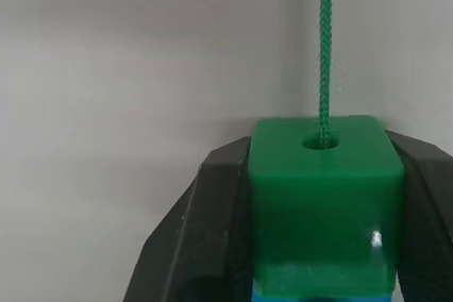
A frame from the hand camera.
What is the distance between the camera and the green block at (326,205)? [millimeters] 74
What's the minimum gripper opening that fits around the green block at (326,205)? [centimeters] 2.6
